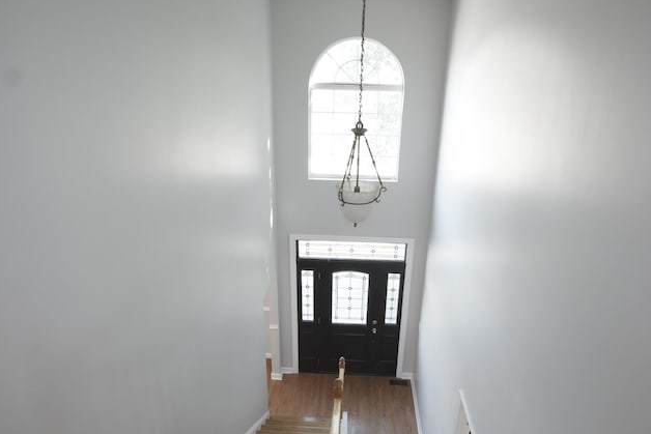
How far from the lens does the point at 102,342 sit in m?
2.05

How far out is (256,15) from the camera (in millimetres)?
4781

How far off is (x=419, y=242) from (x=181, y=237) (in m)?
4.33

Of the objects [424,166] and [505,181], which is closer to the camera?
[505,181]

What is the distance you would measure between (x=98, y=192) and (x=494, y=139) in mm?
2822

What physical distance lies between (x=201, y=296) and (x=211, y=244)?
0.41 m

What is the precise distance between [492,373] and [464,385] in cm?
83

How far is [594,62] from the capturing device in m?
2.05

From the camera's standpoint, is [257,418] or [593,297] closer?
[593,297]

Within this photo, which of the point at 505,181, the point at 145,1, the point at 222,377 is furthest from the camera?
the point at 222,377

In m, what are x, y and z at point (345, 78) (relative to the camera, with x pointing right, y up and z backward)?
(0.27, 1.87, -6.10)

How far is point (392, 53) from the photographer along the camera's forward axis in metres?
5.78

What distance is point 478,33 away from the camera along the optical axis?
13.7ft

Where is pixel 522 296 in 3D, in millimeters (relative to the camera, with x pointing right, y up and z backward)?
(1210, -489, -2768)

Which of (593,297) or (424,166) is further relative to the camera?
(424,166)

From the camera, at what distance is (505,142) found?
3.25 m

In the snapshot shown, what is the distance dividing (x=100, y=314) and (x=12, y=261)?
57cm

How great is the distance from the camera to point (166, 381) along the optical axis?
2823 mm

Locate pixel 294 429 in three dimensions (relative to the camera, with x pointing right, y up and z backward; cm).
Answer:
(-37, -261, -556)

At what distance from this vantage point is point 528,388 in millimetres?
2641

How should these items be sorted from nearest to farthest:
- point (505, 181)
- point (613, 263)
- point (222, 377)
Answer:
point (613, 263), point (505, 181), point (222, 377)

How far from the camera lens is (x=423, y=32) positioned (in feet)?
18.5

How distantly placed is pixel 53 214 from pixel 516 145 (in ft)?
8.78
